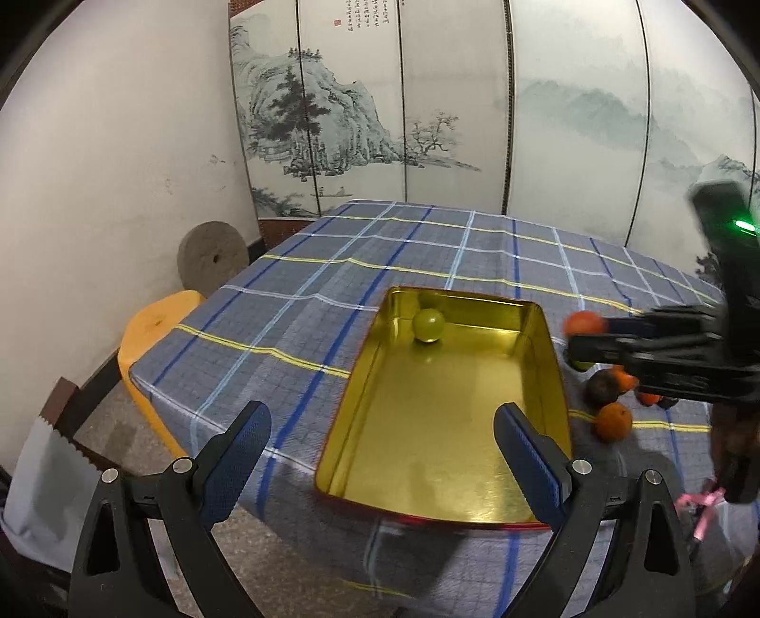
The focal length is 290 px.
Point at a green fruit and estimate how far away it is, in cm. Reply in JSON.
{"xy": [428, 323], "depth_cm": 30.6}
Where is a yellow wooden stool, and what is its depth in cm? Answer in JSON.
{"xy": [151, 323], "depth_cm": 64.1}
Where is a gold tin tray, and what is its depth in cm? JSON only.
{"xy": [410, 445], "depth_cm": 23.0}
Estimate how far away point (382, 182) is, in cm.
124.0
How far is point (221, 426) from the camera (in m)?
0.240
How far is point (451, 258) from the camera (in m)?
0.474
